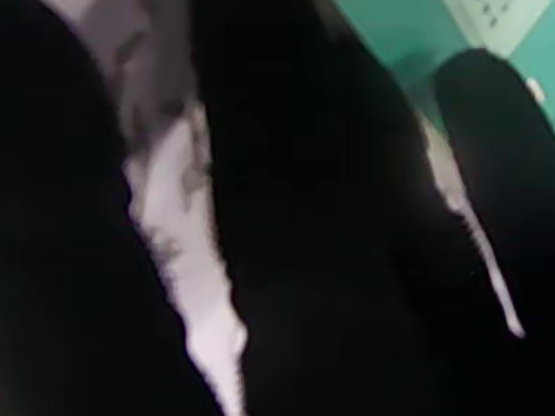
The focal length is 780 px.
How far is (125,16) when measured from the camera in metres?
0.123

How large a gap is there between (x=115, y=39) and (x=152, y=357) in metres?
0.059

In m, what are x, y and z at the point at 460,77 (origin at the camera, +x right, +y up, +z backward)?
(0.031, 0.022, -0.128)

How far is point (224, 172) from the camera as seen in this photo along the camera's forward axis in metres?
0.093

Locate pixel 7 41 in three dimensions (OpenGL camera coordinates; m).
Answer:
(-0.029, 0.019, -0.094)

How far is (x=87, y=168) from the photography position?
0.293 ft

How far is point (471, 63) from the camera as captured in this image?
0.426 feet

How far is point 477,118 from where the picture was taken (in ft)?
0.389

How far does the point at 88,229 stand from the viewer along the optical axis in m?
0.087

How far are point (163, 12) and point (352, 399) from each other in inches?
2.86

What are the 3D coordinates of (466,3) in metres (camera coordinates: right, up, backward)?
(0.038, 0.042, -0.151)

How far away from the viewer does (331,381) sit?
0.079m

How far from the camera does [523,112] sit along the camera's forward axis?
0.117 metres

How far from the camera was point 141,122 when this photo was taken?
0.134 m

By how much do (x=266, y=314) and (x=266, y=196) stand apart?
0.044 feet
